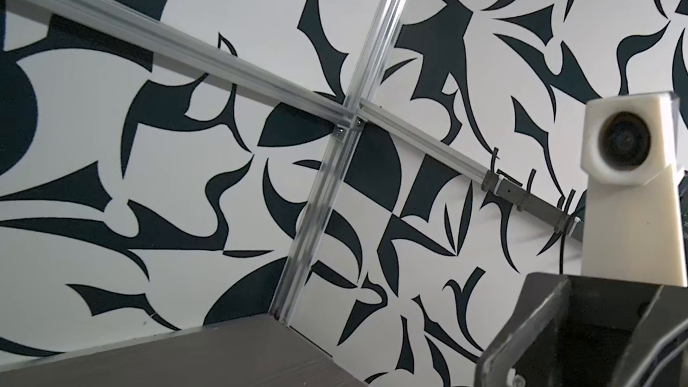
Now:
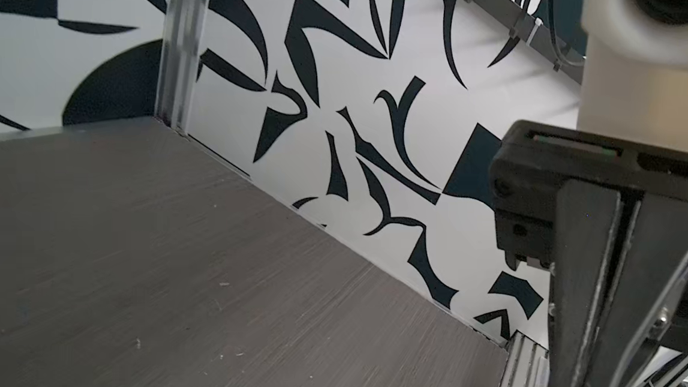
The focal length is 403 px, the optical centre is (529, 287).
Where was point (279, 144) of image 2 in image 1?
[361, 328]
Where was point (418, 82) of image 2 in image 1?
[480, 271]
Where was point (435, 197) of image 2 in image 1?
hidden
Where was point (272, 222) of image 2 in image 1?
out of view
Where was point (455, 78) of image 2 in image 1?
[510, 265]
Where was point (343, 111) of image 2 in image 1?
[416, 298]
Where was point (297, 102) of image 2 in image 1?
[380, 294]
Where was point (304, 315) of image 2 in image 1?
out of view
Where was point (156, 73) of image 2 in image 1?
[277, 281]
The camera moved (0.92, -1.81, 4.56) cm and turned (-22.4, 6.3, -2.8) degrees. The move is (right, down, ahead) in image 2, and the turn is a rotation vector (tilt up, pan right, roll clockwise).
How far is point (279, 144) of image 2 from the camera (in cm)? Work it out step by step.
In image 1: (361, 328)
Lens distortion: small, but non-square pixels can throw off triangulation
Depth ≈ 72.8 cm
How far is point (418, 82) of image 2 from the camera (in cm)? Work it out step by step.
In image 1: (480, 271)
Lens distortion: small, but non-square pixels can throw off triangulation
Depth ≈ 65.0 cm
